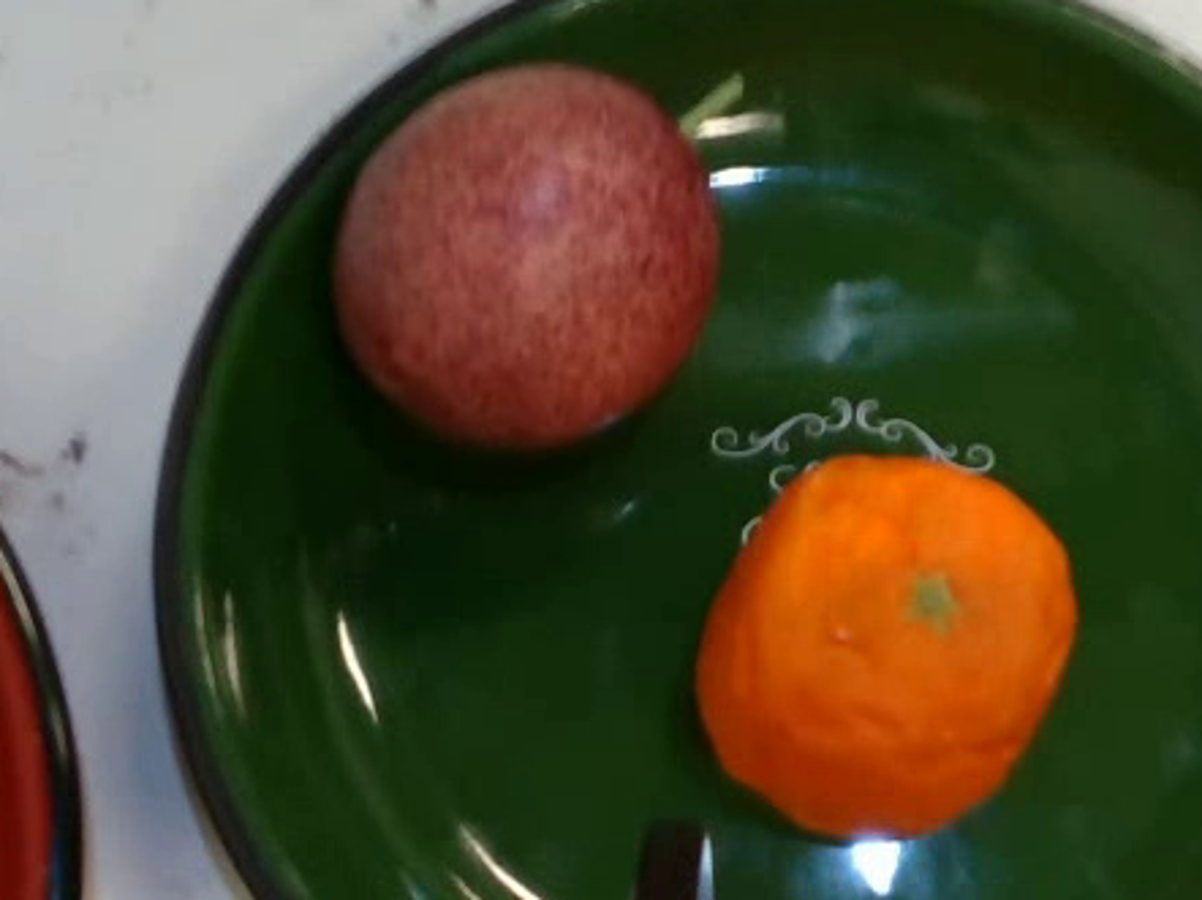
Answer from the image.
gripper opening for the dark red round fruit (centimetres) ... 6.3
